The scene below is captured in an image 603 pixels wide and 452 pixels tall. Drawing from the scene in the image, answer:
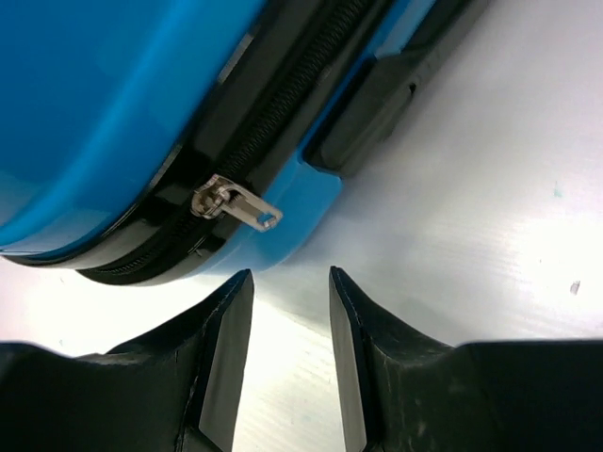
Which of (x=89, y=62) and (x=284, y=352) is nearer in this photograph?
(x=89, y=62)

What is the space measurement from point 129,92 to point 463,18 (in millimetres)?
136

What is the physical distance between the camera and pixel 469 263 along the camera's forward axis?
195 mm

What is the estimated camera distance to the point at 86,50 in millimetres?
93

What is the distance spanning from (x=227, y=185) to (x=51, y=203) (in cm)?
4.9

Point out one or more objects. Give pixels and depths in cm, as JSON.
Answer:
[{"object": "luggage", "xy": [95, 94], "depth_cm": 9.7}]

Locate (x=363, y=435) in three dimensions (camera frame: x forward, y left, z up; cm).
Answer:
(7.3, -1.2, -3.9)

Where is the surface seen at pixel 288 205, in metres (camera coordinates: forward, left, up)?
(0.171, 0.005, 0.012)

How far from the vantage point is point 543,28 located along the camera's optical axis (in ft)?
0.655

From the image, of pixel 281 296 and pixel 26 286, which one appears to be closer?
pixel 281 296

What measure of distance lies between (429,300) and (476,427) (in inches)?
6.94

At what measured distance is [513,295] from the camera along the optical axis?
18.3 centimetres

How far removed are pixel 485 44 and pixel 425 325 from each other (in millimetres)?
161

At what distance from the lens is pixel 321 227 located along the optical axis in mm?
235

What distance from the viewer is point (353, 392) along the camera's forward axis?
0.274 feet

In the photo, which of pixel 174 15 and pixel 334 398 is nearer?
pixel 174 15

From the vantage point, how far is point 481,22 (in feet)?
0.705

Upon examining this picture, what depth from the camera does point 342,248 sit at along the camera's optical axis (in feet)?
0.744
